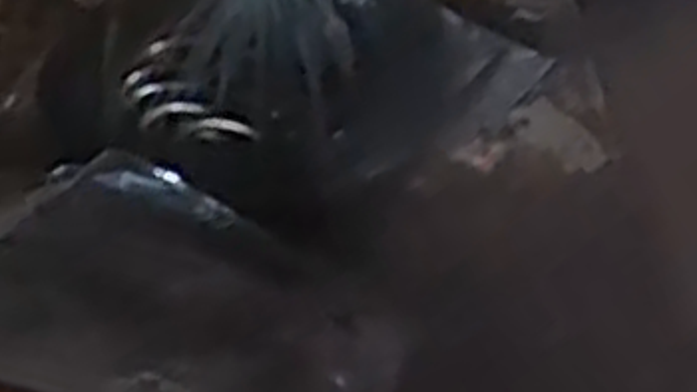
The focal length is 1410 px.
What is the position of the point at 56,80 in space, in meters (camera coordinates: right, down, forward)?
(-0.125, -0.050, 0.606)

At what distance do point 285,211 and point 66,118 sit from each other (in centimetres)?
10.1

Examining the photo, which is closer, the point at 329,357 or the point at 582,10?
the point at 329,357

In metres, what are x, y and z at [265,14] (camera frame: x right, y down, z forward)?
(-0.036, -0.080, 0.618)

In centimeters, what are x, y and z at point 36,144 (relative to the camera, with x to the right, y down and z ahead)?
(-12.7, -2.1, 57.5)

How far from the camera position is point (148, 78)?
1.933 ft

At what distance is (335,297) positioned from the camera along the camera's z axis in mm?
486

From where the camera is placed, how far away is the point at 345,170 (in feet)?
1.89

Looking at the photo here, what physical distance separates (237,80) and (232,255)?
0.401 ft

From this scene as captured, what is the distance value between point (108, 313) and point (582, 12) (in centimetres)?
29.8

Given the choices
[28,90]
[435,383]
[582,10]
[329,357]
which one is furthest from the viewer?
[582,10]

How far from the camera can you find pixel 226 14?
0.62m

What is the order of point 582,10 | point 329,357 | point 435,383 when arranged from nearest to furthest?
point 329,357 < point 435,383 < point 582,10

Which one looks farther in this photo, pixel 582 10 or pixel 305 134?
pixel 582 10

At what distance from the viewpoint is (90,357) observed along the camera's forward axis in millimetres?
495

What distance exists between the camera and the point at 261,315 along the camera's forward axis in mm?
489

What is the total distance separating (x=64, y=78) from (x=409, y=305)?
18.1 cm

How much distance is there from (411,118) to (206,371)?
6.18 inches

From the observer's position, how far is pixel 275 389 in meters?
0.49

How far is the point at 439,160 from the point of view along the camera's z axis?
0.59 metres

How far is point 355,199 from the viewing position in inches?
22.62

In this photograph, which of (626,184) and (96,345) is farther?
(626,184)

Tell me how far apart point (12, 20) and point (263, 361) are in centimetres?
25.2
